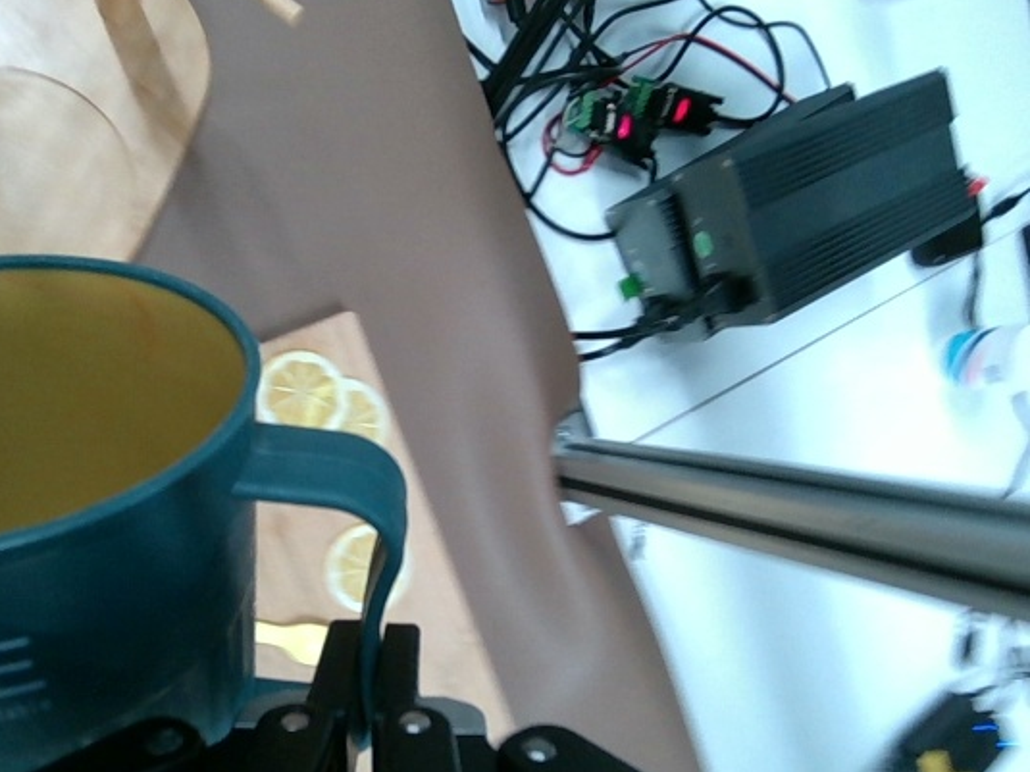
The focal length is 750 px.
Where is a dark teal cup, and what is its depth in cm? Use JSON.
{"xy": [39, 461], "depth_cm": 16.0}
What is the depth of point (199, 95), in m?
0.45
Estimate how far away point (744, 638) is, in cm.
67.8
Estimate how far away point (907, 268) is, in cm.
74.5
